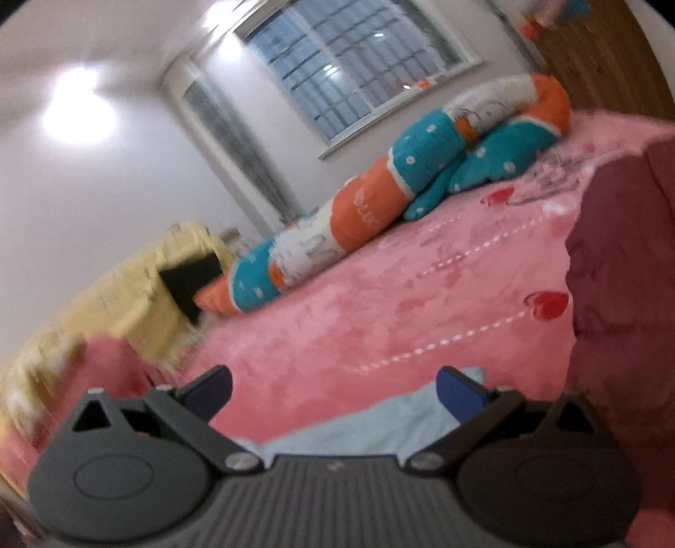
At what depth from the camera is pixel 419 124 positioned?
0.744 metres

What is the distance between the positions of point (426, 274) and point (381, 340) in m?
0.145

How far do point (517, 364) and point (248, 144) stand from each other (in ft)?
8.208

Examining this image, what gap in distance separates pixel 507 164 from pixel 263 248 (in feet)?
2.731

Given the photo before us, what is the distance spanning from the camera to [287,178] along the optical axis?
2421 mm

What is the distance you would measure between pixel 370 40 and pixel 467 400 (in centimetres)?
270.6

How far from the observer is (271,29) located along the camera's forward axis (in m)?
1.916

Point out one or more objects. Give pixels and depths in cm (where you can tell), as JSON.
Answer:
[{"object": "dark red garment", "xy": [625, 295]}, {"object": "blue garment", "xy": [380, 426], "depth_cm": 25.1}]

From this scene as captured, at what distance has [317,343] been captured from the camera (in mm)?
588

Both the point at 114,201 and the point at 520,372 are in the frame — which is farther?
the point at 114,201

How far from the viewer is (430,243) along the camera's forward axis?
600 millimetres

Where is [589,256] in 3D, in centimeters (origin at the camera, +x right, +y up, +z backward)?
(15.1, 2.3, -14.2)

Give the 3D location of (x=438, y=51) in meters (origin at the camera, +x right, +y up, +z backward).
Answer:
(0.772, 1.841, -1.747)

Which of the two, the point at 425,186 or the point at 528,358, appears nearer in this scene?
the point at 528,358

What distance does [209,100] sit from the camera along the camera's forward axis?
6.673ft

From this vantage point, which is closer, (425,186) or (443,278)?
(443,278)

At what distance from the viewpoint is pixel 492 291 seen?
378 mm

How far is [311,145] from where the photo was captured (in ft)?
7.393
